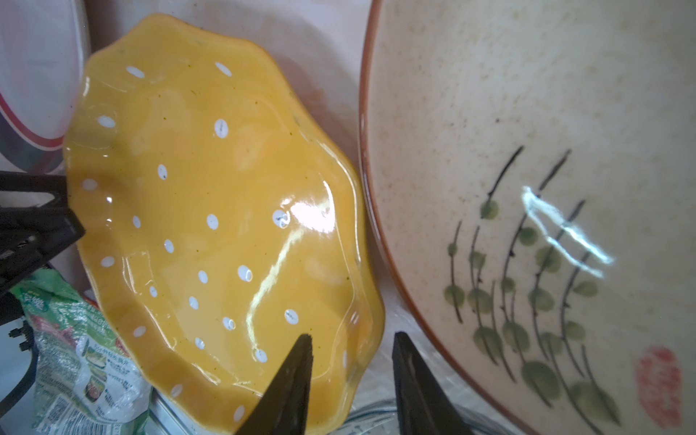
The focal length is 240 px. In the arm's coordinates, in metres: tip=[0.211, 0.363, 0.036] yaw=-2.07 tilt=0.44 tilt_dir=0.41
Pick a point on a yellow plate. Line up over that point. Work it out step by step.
Yellow plate: pixel (216, 198)
Going straight down, the gripper lands at: (355, 338)
Offset right in the picture ≈ -0.078 m
Offset up in the picture ≈ 0.050 m
Picture right, in the arm's axes = (cos(yaw), sin(yaw)) = (cos(-2.07), sin(-2.07)) = (-0.479, -0.878)
Picture up, in the arm's axes = (-sin(yaw), cos(yaw)) = (0.878, -0.479)
Move = offset right · picture right + offset up · picture up = -0.078 · (-0.479, -0.878) + 0.050 · (0.878, -0.479) = (0.081, 0.045) m
New position = tip + move = (0.211, 0.363) + (0.081, 0.045) = (0.292, 0.408) m
Length of the move = √(0.081² + 0.045²) = 0.093 m
Lined up before the move (within 0.02 m)? 0.093 ≥ 0.02, so no
